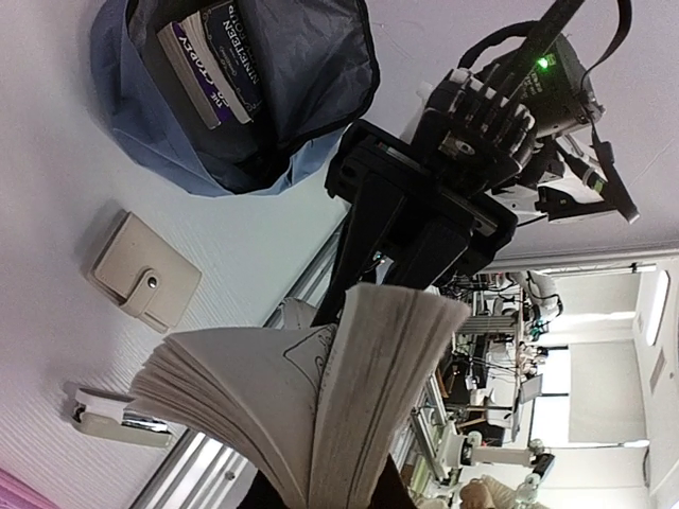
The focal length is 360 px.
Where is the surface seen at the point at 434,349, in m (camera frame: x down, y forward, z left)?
(0.019, 0.065, -0.020)

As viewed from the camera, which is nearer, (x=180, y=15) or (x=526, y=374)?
(x=180, y=15)

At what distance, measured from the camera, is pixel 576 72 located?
0.159m

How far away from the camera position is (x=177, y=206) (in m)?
0.364

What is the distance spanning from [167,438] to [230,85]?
38.4cm

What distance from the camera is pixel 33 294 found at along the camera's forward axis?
0.751ft

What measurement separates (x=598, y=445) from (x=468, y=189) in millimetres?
5686

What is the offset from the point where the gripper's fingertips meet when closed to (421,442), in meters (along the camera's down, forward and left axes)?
(0.493, 0.797, -0.255)

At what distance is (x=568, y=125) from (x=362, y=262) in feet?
0.483

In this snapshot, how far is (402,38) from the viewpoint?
64.2 cm

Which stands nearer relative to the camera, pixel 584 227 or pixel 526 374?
pixel 584 227

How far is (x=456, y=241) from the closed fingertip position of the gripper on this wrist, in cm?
10.3

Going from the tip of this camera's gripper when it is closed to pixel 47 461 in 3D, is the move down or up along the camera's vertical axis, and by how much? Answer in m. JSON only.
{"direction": "down", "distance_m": 0.135}

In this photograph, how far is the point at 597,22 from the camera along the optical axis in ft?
1.470

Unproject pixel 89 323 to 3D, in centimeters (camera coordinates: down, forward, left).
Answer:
(6.8, 27.1, 21.7)

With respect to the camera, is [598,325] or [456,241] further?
[598,325]

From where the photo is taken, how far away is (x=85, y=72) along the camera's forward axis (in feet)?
0.884

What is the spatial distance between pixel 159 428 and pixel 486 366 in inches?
144.14

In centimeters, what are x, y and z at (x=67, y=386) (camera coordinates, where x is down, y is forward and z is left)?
(12.1, 24.2, 23.0)

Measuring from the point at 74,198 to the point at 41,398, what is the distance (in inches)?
7.02

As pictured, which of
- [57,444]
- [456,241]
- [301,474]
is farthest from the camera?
[57,444]

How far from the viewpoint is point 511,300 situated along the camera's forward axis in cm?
306.3

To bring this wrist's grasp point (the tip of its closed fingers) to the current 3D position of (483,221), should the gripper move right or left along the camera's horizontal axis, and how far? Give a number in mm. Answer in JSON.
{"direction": "right", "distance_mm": 77}

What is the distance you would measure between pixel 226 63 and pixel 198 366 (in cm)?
38.3

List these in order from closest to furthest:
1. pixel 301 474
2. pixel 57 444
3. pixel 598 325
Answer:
pixel 301 474 < pixel 57 444 < pixel 598 325

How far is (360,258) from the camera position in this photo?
0.524 feet

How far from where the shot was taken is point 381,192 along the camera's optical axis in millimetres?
167
